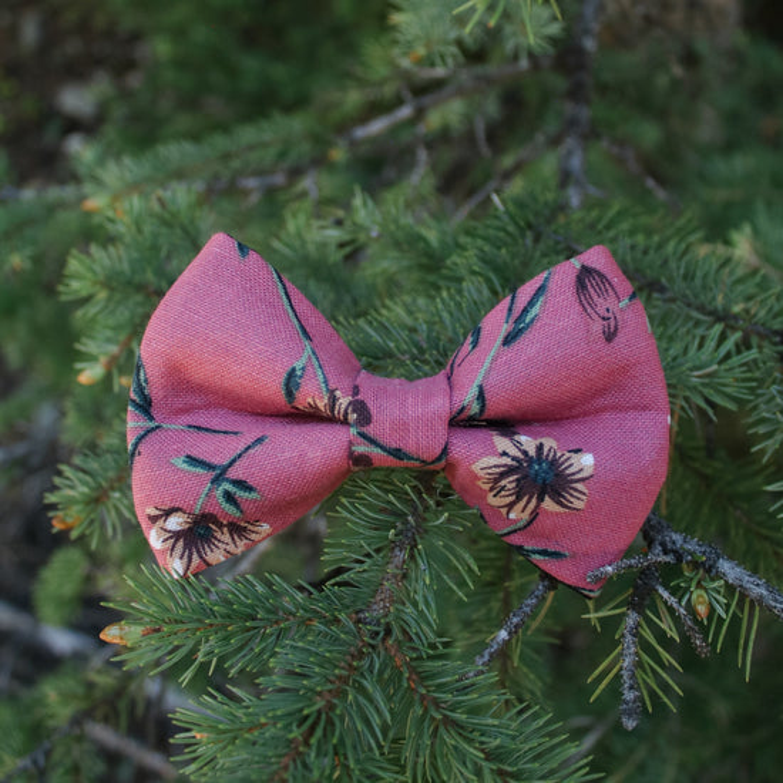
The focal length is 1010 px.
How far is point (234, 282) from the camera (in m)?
0.21
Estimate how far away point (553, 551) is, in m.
0.20
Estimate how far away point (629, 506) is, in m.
0.20
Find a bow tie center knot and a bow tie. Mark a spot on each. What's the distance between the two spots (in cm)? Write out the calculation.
Bow tie center knot: at (400, 422), depth ≈ 19.5 cm
Bow tie: at (333, 417), depth ≈ 20.1 cm
Offset across the image ≈ 1.3 cm
Depth offset = 20.1 − 19.5 = 0.6 cm
Distance = √(offset across the image² + depth offset²) = √(1.3² + 0.6²) = 1.4 cm
